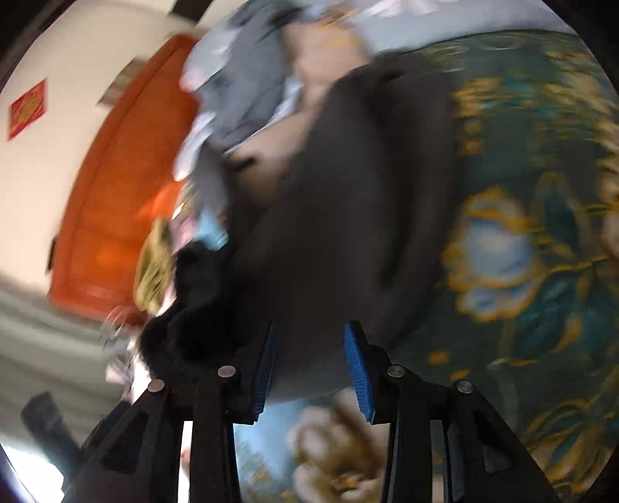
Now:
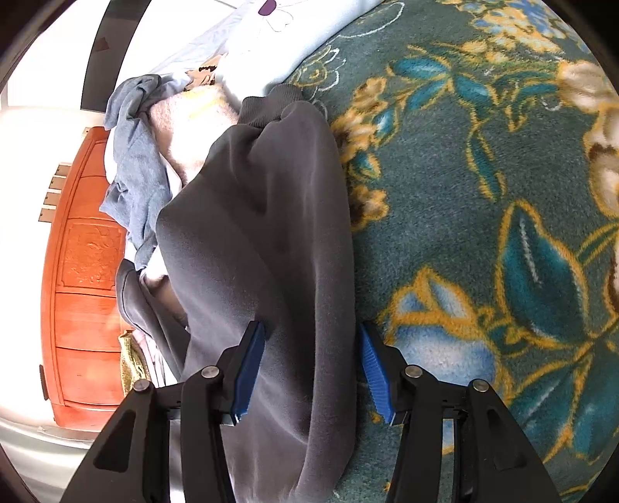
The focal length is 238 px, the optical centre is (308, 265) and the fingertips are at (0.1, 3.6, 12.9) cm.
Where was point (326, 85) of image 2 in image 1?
[447, 68]
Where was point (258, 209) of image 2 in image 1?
[383, 124]
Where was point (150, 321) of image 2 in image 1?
[223, 194]
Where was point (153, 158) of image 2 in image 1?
[278, 62]
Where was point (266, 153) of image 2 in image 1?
[398, 92]
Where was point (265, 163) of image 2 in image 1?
[395, 98]
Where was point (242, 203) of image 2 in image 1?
[369, 117]
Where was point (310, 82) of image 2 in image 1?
[435, 61]
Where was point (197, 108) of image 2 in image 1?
[334, 39]
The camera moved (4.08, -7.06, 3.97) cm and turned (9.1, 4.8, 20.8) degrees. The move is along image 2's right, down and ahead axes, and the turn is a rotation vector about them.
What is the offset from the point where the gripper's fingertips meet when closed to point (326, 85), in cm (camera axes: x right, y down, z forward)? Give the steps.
Match in image 1: (447, 68)
Lens distortion: too large to triangulate
Estimated depth ≈ 14.3 cm
Right of the camera ≈ 1.4 cm
Down from the camera ≈ -13.8 cm
Offset = (right, down, depth) - fingertips = (1.4, -13.8, 14.3) - (0.1, 3.6, 12.9) = (1.3, -17.4, 1.4) cm
Between the fingers? no
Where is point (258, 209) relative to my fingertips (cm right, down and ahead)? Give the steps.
Match in image 1: (383, 124)
Lens distortion: too large to triangulate
Estimated depth ≈ 14.4 cm
Right of the camera = (x - centre x) × depth / focal length = (258 - 308) × 14.4 / 238 = -3.0 cm
Down from the camera = (y - centre y) × depth / focal length = (209 - 265) × 14.4 / 238 = -3.4 cm
Offset = (right, down, depth) - fingertips = (-3.0, -3.4, 14.4) - (0.1, 3.6, 12.9) = (-3.1, -7.0, 1.5) cm
Between the fingers? no
